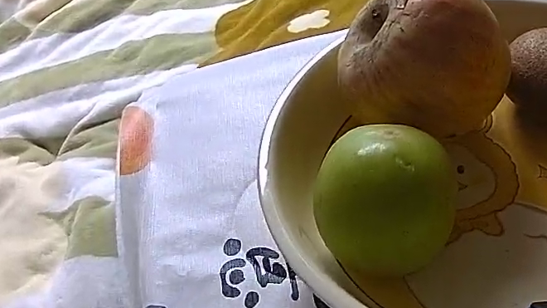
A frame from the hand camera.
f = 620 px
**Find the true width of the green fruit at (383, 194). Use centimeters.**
4.8 cm, roughly.

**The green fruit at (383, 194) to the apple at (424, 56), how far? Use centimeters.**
Roughly 5.6 cm in a straight line.

